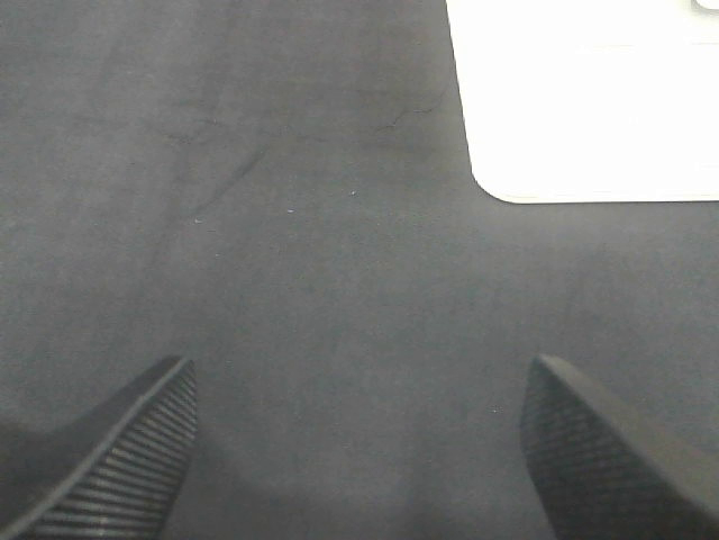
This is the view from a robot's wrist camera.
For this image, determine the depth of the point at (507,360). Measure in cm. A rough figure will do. 34cm
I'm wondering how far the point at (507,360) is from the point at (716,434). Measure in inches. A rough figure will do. 5in
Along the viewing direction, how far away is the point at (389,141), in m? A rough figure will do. 0.45m
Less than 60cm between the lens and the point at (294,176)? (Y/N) Y
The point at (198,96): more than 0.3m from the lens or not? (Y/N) Y
